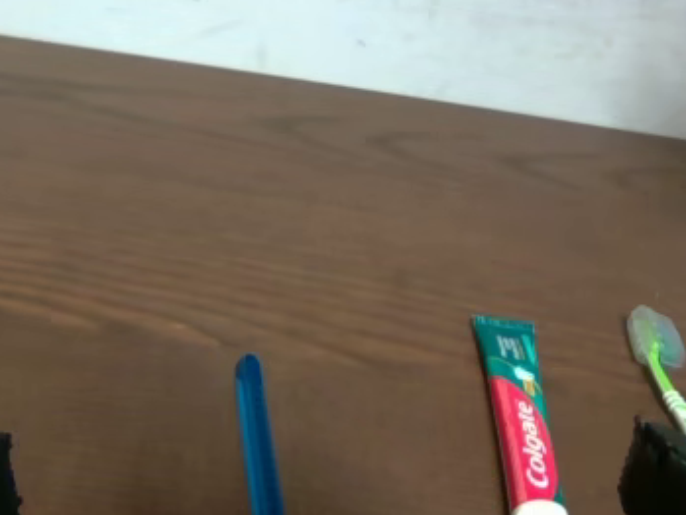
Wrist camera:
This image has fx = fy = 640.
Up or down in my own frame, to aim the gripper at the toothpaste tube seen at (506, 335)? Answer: It's down in the gripper's frame.
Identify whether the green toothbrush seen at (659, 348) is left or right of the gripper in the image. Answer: From what I can see, right.
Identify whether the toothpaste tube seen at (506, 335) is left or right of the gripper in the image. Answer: From what I can see, right.
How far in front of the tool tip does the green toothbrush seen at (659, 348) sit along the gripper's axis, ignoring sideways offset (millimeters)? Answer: Approx. 214 mm.
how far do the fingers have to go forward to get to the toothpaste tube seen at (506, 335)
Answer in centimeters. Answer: That'd be 21.2 cm.
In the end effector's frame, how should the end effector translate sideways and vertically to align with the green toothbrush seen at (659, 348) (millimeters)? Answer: Go 193 mm right and 136 mm down.
